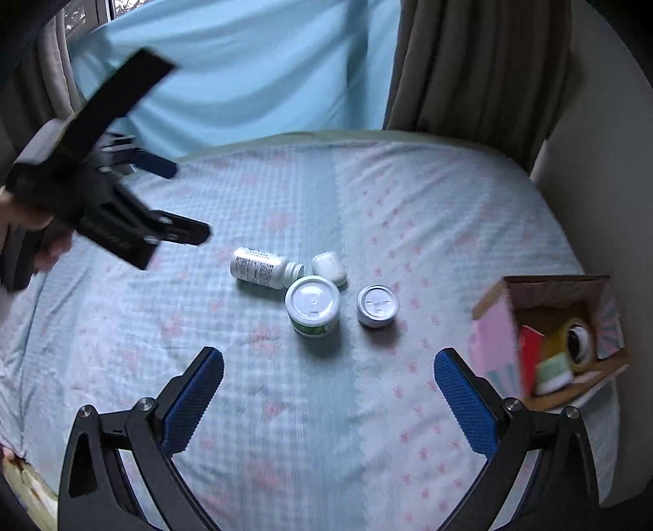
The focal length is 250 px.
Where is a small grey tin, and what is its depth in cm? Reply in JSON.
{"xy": [377, 306], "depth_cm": 31.4}
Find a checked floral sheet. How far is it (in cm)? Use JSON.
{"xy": [309, 428], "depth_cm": 27.2}
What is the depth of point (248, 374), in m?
0.31
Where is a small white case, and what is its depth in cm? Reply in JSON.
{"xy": [329, 266], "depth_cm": 37.2}
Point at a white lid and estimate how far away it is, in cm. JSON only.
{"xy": [313, 304], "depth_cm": 30.8}
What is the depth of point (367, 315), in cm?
30.9
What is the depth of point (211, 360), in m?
0.10
